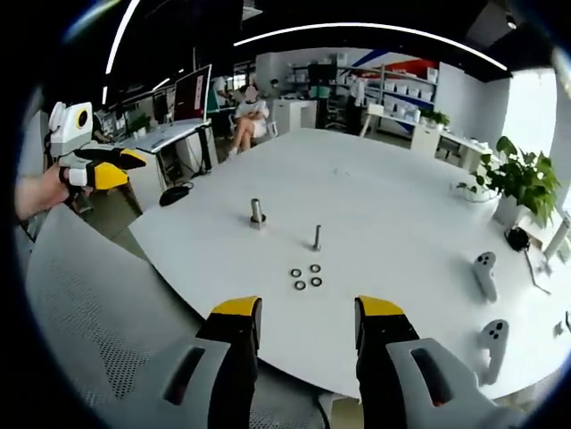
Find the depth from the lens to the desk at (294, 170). 62.7 centimetres
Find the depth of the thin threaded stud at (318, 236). 32.9 centimetres
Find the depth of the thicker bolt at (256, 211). 37.7 centimetres
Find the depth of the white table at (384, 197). 50.5 centimetres
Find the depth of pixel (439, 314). 22.6 centimetres
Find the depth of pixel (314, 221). 41.9 centimetres
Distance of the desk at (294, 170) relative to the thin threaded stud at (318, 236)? 35.7 centimetres
